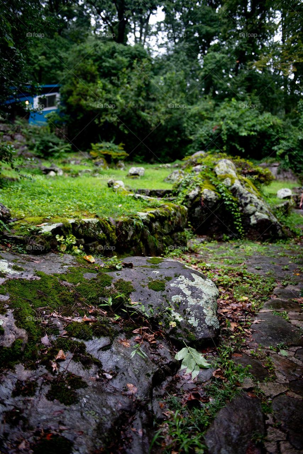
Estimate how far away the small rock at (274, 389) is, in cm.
221.3
